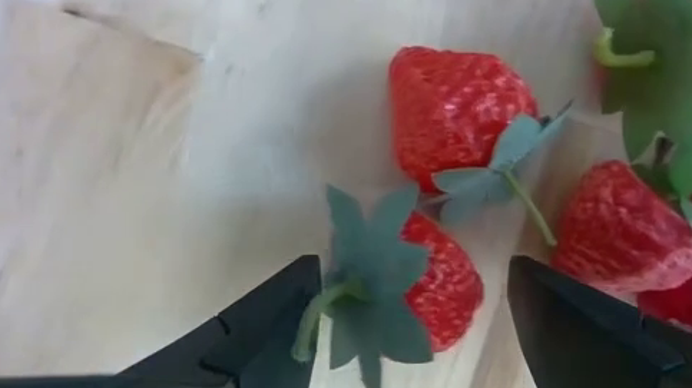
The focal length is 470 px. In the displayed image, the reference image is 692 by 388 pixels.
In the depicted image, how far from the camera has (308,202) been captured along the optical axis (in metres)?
0.117

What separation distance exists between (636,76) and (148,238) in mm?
121

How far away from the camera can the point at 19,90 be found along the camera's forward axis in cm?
11.4

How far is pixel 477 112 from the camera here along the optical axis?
88 mm

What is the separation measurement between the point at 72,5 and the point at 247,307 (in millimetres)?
84

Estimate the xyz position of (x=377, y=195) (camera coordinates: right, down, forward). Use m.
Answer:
(0.008, 0.000, 0.117)

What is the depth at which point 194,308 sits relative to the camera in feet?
0.390

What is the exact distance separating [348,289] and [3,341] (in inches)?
3.43

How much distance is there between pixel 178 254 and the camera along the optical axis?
117 millimetres

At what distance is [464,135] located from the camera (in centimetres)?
8.8

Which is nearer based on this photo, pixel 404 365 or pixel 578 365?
pixel 578 365

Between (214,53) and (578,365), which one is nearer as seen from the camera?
(578,365)

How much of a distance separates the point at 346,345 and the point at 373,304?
17mm

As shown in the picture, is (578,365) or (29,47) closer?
(578,365)

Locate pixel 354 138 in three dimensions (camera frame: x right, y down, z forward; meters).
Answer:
(0.002, -0.014, 0.115)

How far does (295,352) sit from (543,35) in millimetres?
95

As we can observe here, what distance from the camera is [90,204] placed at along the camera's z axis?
0.381ft

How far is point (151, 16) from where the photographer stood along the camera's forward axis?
0.368 ft

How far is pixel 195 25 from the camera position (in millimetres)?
112

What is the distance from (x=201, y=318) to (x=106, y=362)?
2.6 cm

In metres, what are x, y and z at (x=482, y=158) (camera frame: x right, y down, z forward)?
(0.027, -0.007, 0.090)
